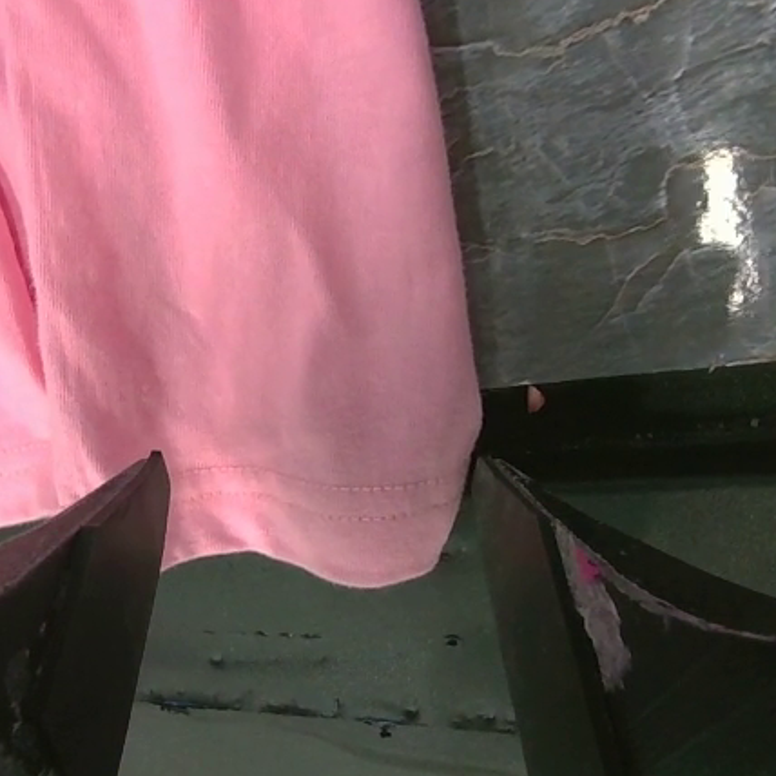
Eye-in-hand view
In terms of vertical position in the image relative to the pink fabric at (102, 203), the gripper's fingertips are further down.
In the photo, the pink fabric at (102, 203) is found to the left of the gripper.
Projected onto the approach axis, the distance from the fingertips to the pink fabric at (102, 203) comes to 4.7cm.
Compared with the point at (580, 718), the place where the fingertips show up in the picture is higher.
